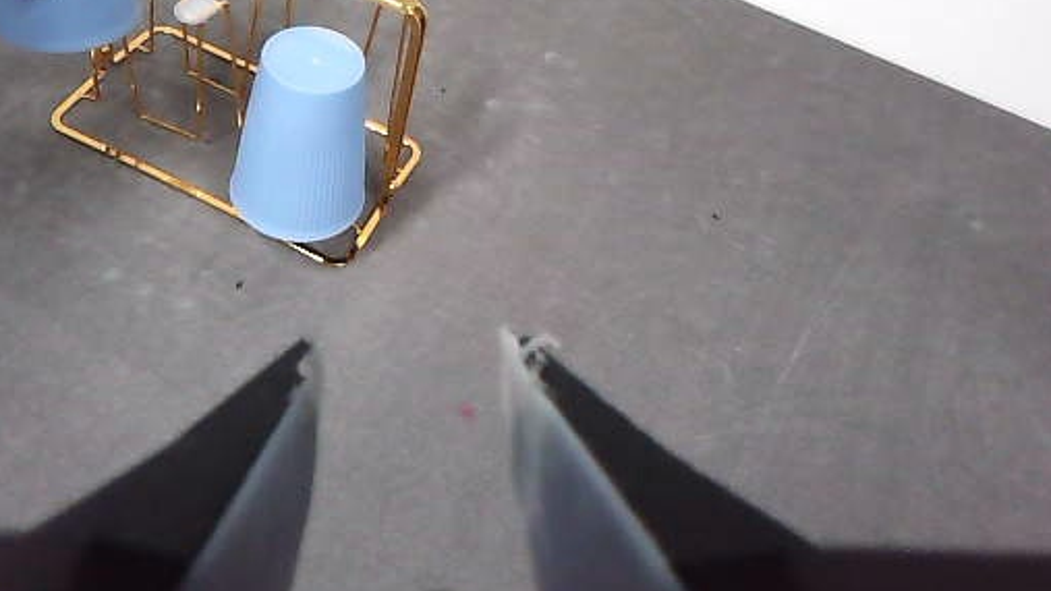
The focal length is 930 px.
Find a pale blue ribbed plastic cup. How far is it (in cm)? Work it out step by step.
Position in the image: (299, 175)
Edge pixels: (296, 241), (300, 28)
Span in pixels = sqrt((300 - 296)^2 + (241 - 28)^2) = 213 px
Real span ≈ 12.4 cm
Distance = focal length * real span / span in pixels = 930 * 12.4 / 213 = 54.1 cm
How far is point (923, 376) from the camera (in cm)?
61.8
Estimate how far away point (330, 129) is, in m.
0.499
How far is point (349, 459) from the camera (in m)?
0.509
